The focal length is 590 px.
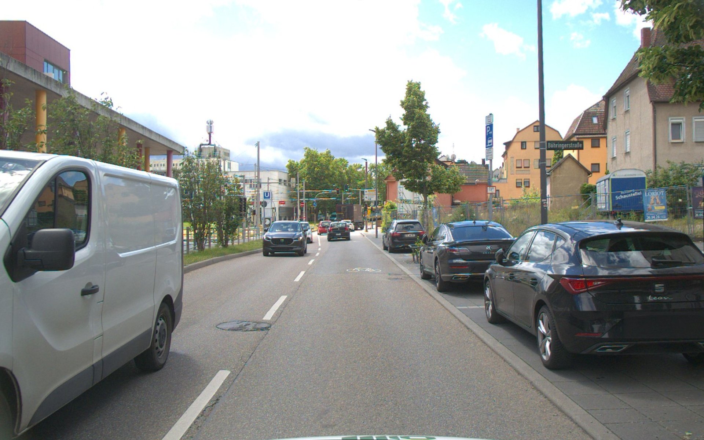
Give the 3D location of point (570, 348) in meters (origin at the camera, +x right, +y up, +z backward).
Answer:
(2.07, -1.23, -5.77)

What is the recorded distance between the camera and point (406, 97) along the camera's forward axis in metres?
20.9

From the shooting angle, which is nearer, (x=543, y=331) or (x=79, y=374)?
(x=79, y=374)

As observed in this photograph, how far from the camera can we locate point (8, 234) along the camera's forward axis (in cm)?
321

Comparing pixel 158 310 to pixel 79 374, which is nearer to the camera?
pixel 79 374

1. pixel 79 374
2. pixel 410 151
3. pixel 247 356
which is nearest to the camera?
pixel 79 374

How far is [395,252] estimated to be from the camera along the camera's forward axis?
2704 cm

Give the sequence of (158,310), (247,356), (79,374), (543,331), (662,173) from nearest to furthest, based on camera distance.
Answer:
(79,374)
(158,310)
(543,331)
(247,356)
(662,173)

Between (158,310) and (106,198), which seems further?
(158,310)

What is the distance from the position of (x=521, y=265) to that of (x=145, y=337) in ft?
15.0

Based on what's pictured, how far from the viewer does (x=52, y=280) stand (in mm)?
3611

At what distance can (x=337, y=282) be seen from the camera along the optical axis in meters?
14.8

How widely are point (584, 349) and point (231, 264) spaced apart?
49.1ft

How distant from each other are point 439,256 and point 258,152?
188 ft

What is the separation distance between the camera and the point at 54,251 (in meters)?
3.64

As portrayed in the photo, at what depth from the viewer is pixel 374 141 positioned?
801 inches

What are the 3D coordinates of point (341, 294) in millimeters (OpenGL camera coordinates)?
(-335, -1543, -12265)

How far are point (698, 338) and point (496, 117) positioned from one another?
1149cm

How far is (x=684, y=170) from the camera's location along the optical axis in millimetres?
38479

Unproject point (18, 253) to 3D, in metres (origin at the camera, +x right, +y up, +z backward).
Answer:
(-1.91, -0.20, -3.33)

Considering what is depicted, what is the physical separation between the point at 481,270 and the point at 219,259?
10.9 m

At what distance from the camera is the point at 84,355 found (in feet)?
13.1

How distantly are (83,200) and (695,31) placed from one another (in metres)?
3.88
